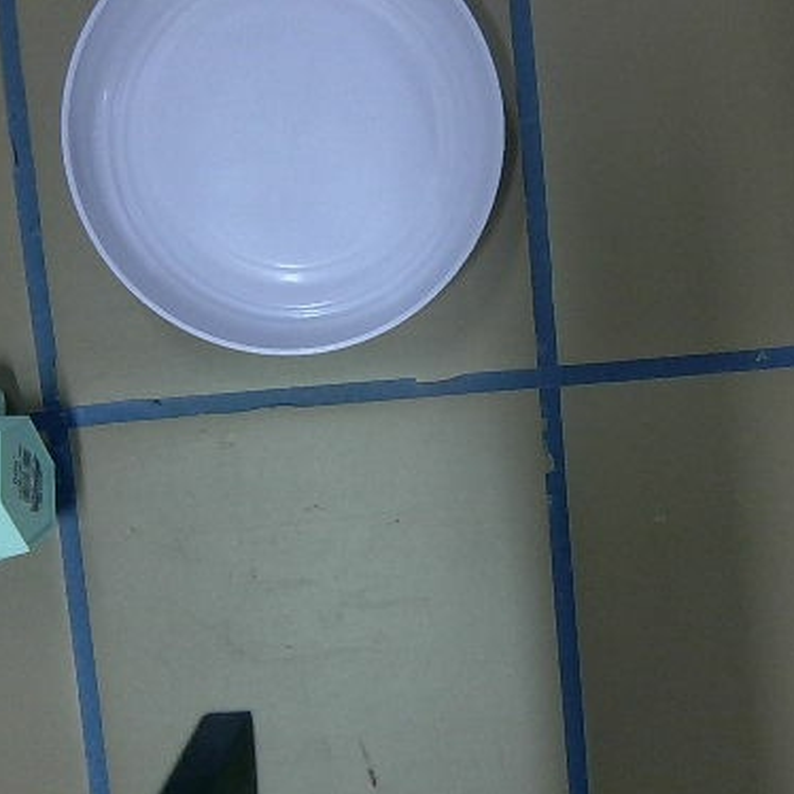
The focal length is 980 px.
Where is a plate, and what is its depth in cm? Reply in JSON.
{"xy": [285, 115], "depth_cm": 46.1}
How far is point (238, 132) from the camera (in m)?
0.462
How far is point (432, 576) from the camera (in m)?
0.487
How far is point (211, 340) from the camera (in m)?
0.450
